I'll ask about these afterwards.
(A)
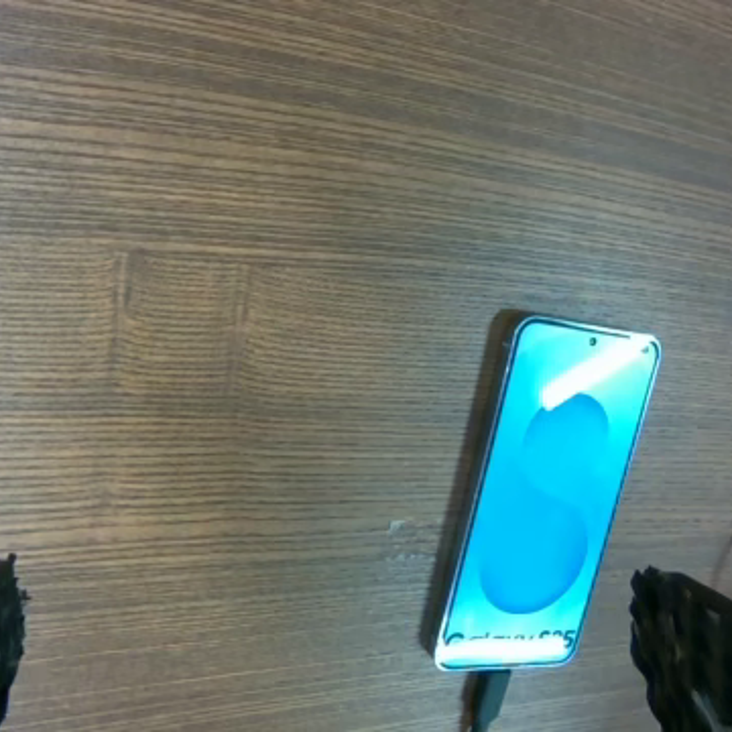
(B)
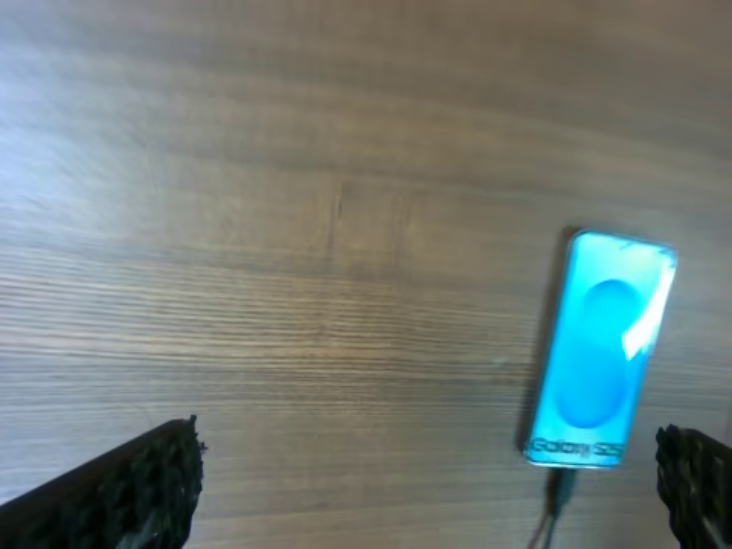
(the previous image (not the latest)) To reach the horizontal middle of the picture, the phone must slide left.
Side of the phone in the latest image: right.
